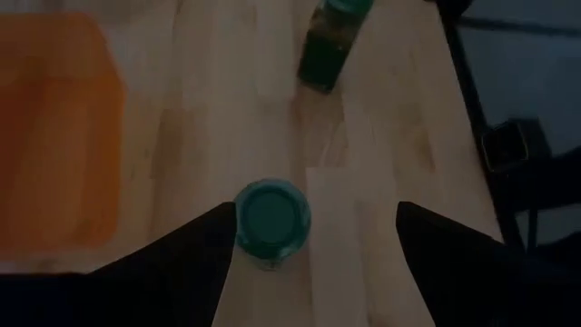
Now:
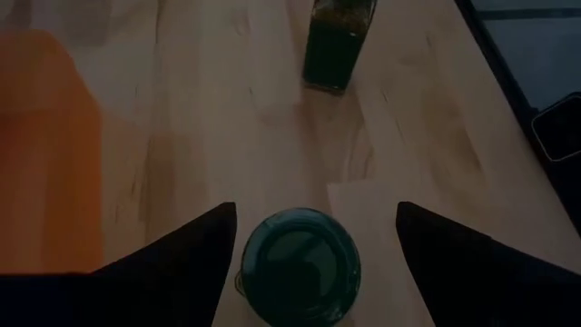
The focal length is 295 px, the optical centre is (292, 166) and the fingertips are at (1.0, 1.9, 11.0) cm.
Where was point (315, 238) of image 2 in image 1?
[282, 200]
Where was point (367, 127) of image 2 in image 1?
[345, 123]
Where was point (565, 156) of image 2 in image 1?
[500, 169]
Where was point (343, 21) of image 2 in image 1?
[333, 36]
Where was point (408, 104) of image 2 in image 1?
[383, 109]
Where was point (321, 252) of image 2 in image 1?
[285, 210]
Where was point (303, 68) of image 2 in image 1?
[299, 68]
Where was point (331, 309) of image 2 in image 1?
[288, 246]
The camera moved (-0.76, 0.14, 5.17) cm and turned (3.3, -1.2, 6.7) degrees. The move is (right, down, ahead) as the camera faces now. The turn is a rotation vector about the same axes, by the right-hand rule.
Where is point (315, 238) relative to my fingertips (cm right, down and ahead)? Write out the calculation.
Same point in image 1: (282, 200)
Lens distortion: small
With the camera's turn undone = (282, 200) rotated by (-3.3, 1.2, -6.7) degrees = (293, 218)
Disparity in x = 293 - 315 = -22 px
Pixels from centre = 293 - 292 = 1 px
Depth = (focal length * move right - pixels from centre * move ahead) / disparity = (295 * (-0.76) - 1 * 5.17) / (-22) = (-224.2 - 5.17) / (-22) = -229.37 / (-22) = 10.4 cm
Right of the camera = (x - centre x) * depth / focal length = (315 - 292) * 10.4 / 295 = 0.8 cm
Down from the camera = (y - centre y) * depth / focal length = (238 - 166) * 10.4 / 295 = 2.5 cm
Offset = (right, down, depth) - fingertips = (0.8, 2.5, 10.4) - (1.0, 1.9, 11.0) = (-0.2, 0.6, -0.6) cm
Between the fingers? yes
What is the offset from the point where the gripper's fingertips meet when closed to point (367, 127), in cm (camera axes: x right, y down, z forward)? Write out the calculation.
Same point in image 1: (345, 123)
Lens distortion: small
With the camera's turn undone = (345, 123) rotated by (-3.3, 1.2, -6.7) degrees = (347, 134)
Disparity in x = 347 - 367 = -20 px
Pixels from centre = 347 - 292 = 55 px
Depth = (focal length * move right - pixels from centre * move ahead) / disparity = (295 * (-0.76) - 55 * 5.17) / (-20) = (-224.2 - 284.35) / (-20) = -508.55 / (-20) = 25.4 cm
Right of the camera = (x - centre x) * depth / focal length = (367 - 292) * 25.4 / 295 = 6.5 cm
Down from the camera = (y - centre y) * depth / focal length = (127 - 166) * 25.4 / 295 = -3.4 cm
Offset = (right, down, depth) - fingertips = (6.5, -3.4, 25.4) - (1.0, 1.9, 11.0) = (5.5, -5.3, 14.4) cm
Between the fingers? no
